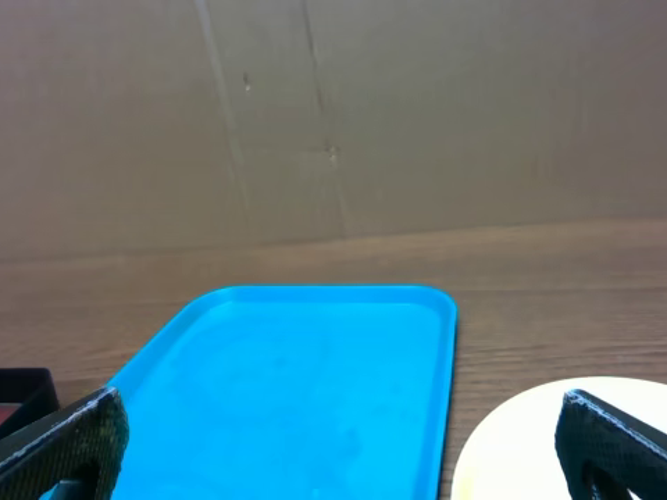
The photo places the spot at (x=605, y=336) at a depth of three hundred sixty-two millimetres.
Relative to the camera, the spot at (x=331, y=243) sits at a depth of six hundred thirty-eight millimetres.
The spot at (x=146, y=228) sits seven hundred thirty-six millimetres from the camera.
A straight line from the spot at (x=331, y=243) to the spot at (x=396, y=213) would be one hundred one millimetres long.
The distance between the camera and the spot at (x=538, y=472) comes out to two hundred sixty-three millimetres.
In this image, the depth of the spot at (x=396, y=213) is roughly six hundred nineteen millimetres.
